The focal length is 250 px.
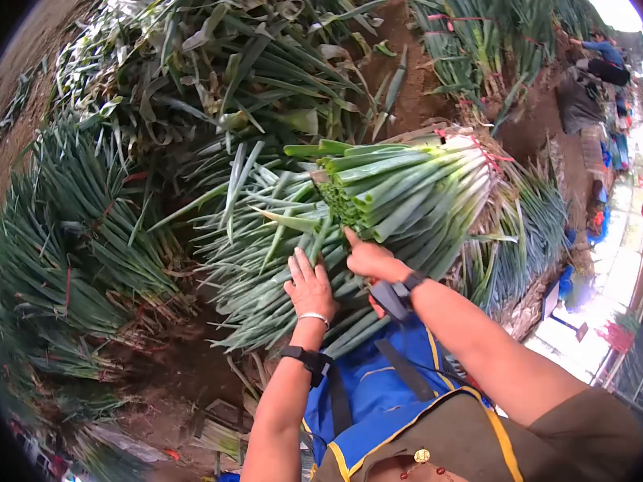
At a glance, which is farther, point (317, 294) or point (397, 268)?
point (317, 294)

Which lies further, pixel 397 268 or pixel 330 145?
pixel 330 145

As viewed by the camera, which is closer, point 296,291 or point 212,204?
point 296,291

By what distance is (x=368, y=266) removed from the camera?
445 mm

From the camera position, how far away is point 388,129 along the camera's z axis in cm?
93.8

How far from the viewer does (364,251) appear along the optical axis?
469mm

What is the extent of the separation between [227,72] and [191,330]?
3.064 feet

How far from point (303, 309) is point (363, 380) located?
196 millimetres

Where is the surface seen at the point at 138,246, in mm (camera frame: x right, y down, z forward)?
(-580, 21, 625)

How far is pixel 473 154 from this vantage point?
61.8 centimetres

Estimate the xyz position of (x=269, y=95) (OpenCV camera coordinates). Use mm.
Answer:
(-172, -468, 690)

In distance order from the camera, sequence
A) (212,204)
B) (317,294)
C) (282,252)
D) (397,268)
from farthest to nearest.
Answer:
(212,204), (282,252), (317,294), (397,268)

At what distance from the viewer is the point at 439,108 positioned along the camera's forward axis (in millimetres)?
964

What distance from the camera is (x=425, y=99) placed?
0.924 m

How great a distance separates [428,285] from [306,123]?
680 mm

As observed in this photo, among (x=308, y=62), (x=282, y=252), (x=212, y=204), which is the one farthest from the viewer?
(x=212, y=204)

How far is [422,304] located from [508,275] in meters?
1.388

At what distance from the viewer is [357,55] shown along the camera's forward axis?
31.92 inches

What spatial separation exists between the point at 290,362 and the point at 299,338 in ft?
0.177

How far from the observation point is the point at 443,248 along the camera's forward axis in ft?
1.861

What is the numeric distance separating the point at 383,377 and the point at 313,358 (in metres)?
0.143

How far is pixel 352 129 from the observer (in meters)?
0.896

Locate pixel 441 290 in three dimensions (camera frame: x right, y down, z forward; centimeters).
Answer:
(17.6, 7.4, 33.0)
